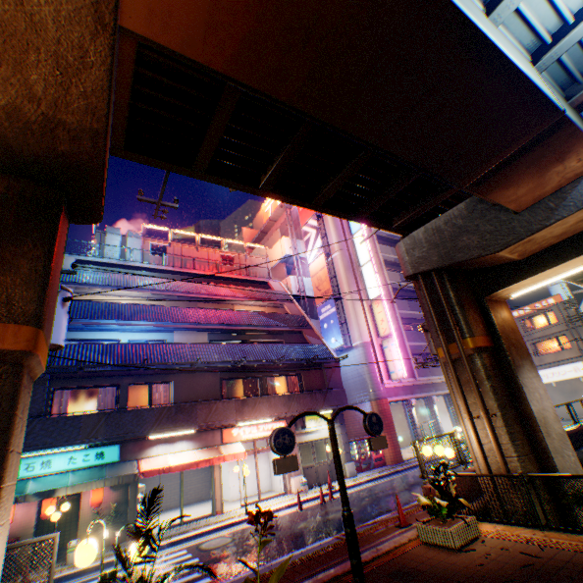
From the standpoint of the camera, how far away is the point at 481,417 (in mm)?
9458

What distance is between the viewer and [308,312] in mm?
29926

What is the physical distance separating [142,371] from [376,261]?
22999 mm

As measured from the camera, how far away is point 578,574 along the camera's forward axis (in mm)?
5305

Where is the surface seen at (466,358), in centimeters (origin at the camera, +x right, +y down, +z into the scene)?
(553, 213, 971)

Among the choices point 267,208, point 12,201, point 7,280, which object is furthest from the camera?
point 267,208

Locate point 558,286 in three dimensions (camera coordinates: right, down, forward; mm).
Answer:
(49916, -936, 57032)

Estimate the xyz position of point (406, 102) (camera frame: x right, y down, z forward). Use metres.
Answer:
(1.90, -3.09, 5.12)

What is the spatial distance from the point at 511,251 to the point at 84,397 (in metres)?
18.9

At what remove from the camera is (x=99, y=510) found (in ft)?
45.5

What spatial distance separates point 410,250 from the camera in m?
11.5

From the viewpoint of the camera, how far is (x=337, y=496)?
53.9 ft

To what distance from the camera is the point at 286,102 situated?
485cm

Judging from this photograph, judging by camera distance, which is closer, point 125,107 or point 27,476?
point 125,107

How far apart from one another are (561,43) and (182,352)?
59.8 ft

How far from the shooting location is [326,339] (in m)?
28.1

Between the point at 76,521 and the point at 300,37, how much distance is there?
21.8 meters

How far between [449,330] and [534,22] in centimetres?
796

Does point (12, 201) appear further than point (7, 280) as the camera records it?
Yes

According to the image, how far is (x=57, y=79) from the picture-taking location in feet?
11.2

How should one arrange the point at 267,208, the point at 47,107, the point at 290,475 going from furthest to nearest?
the point at 267,208 → the point at 290,475 → the point at 47,107

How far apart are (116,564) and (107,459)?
1143 centimetres
